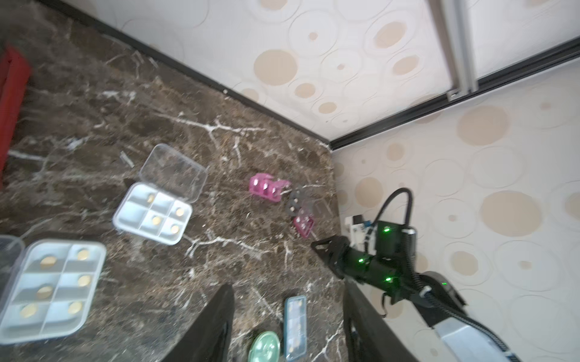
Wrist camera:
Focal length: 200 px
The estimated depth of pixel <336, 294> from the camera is 635 mm.
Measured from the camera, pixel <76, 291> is 247 mm away.
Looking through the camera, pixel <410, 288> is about 336 mm away.
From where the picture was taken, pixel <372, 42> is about 432 mm away.
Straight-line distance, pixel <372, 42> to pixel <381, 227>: 365 mm.
